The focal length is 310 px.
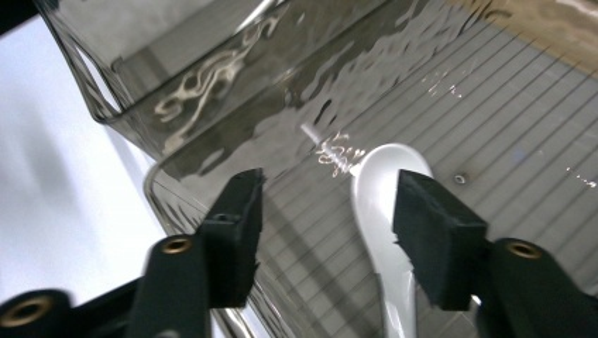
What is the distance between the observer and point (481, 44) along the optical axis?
0.216 metres

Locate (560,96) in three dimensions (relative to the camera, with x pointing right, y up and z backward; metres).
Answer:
(0.163, 0.045, -0.190)

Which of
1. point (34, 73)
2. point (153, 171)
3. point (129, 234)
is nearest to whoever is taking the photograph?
point (153, 171)

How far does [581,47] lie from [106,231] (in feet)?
1.091

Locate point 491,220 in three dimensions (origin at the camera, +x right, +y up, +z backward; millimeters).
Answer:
(105, -28, -166)

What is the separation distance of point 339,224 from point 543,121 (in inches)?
5.48

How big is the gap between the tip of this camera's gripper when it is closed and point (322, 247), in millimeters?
74

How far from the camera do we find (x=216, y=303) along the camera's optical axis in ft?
0.241

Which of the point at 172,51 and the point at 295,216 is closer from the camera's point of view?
the point at 295,216

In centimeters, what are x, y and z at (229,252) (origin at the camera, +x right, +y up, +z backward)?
(-1.6, -1.9, -7.0)

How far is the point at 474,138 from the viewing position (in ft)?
0.615

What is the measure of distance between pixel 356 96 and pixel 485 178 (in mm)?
90

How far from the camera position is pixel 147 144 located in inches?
6.46

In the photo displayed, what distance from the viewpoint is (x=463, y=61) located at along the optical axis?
8.37 inches

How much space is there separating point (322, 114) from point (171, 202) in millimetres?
106

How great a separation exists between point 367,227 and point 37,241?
228mm

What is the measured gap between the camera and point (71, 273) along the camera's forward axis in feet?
0.653

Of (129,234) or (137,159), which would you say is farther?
(137,159)

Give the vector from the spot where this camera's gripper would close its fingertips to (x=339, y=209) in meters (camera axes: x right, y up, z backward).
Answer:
(0.015, -0.018, -0.071)

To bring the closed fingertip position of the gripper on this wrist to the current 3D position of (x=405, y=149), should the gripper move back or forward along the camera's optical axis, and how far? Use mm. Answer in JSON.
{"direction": "forward", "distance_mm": 50}

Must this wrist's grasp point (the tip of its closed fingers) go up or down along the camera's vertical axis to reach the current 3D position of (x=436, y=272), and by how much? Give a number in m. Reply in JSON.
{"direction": "down", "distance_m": 0.019}

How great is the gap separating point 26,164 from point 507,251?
0.324m

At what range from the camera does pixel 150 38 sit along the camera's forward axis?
27.5 centimetres

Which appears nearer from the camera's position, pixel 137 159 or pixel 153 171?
pixel 153 171

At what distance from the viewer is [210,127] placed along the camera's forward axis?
18.3 centimetres

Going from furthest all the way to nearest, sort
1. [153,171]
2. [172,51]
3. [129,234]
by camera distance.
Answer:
[172,51] → [129,234] → [153,171]

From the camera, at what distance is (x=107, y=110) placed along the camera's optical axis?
0.161 metres
